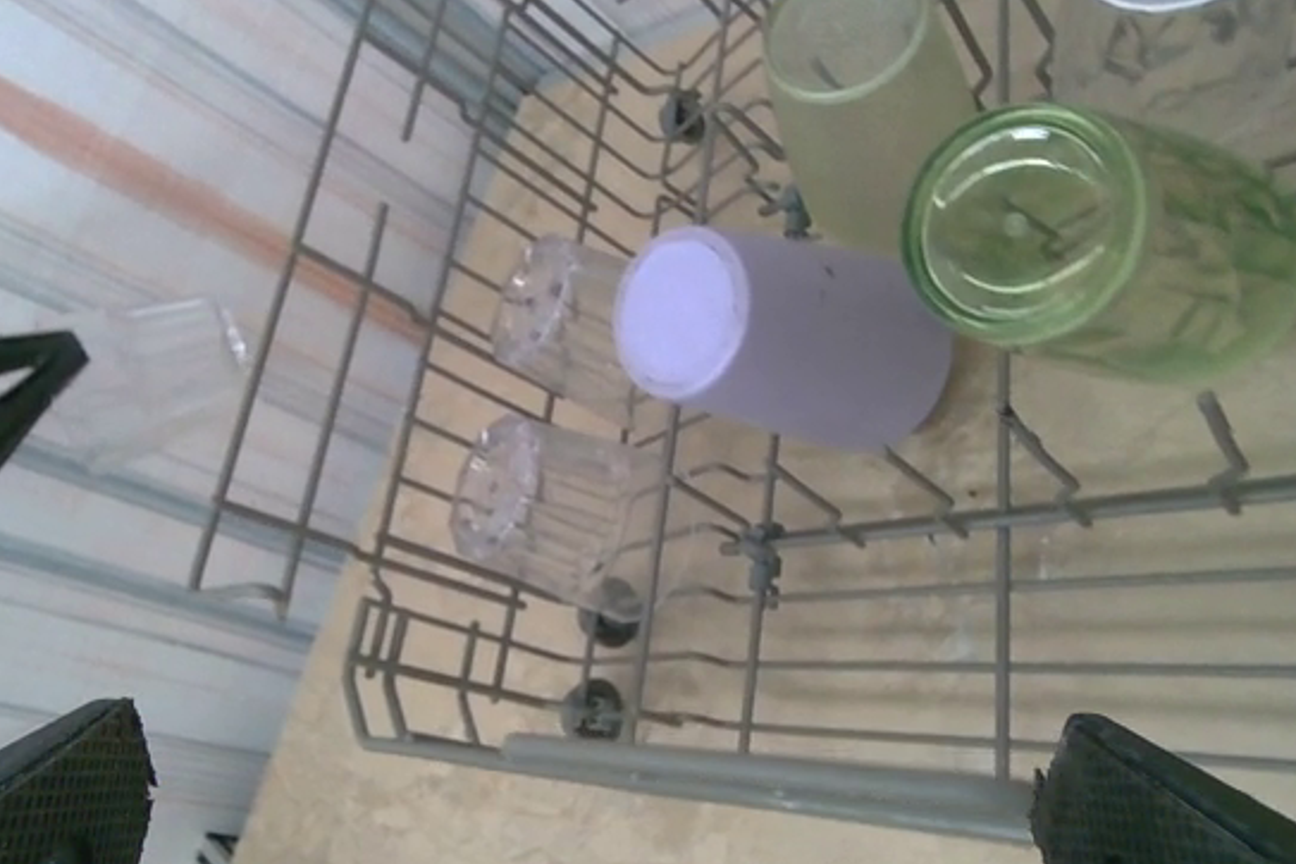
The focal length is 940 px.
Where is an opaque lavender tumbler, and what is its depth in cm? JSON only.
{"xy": [800, 340], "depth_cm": 32.1}
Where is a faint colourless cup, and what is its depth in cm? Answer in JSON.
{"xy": [1177, 15], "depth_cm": 27.8}
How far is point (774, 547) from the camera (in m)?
0.42
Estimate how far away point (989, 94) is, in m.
0.47
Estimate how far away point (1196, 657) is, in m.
0.31
